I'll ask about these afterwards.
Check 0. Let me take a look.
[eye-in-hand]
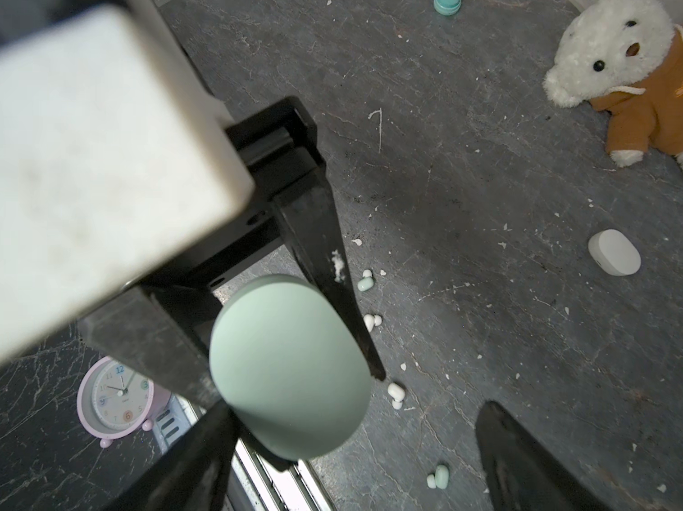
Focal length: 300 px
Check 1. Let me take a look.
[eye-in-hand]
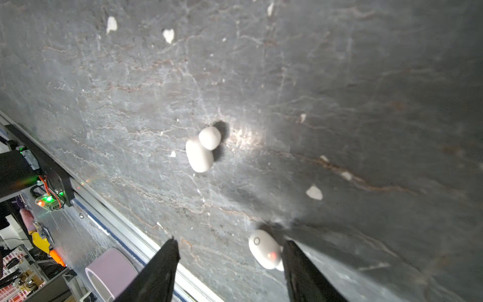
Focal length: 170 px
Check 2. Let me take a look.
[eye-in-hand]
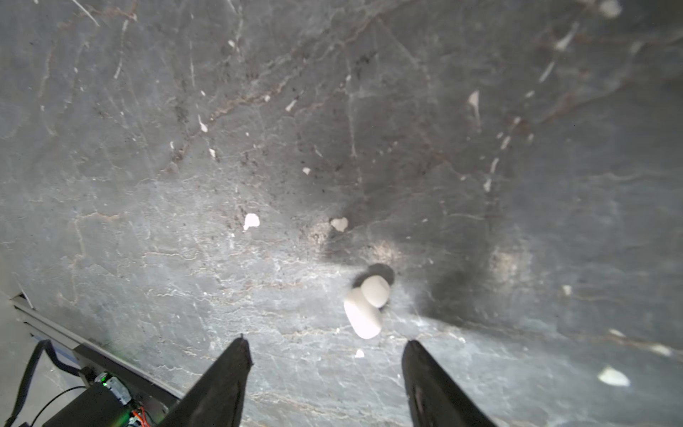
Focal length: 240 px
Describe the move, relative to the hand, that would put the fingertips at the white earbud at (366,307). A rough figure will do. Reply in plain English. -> About 2 centimetres to the right, 0 centimetres up and 2 centimetres forward.
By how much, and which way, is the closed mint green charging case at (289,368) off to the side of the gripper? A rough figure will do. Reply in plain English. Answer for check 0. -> Should be 2 centimetres to the left.
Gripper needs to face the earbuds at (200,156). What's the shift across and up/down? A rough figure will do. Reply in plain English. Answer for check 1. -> Adjust 2 centimetres to the left and 4 centimetres up.
